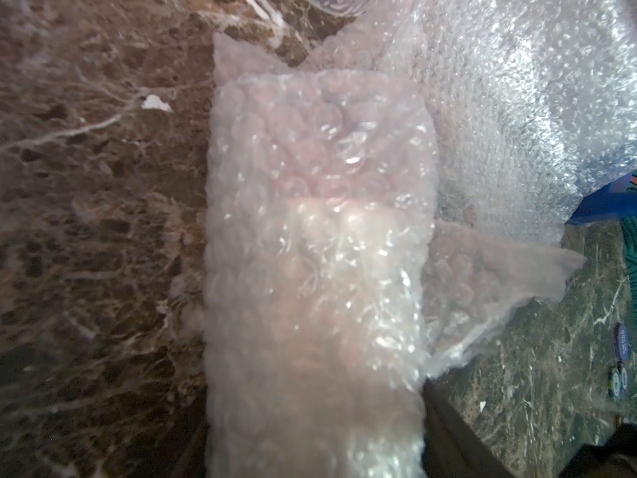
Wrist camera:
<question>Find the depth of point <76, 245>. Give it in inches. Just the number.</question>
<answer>3.3</answer>
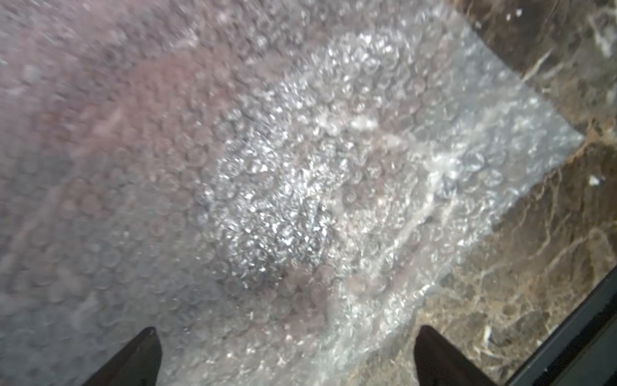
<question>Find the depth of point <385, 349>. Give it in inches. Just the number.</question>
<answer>6.3</answer>
